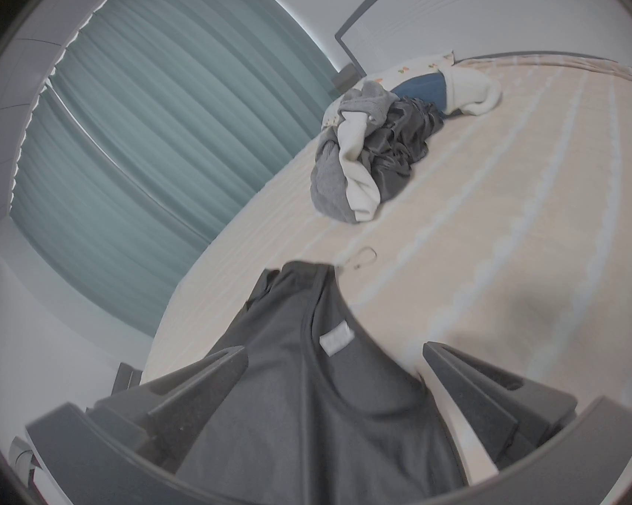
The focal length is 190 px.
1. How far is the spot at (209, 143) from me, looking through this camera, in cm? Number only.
120.5
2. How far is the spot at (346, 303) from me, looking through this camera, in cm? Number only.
20.5
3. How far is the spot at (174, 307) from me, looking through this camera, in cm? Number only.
93.2
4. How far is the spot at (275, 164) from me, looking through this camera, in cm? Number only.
141.5
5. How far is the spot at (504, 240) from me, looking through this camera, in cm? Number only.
12.3
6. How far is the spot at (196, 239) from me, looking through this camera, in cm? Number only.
151.0
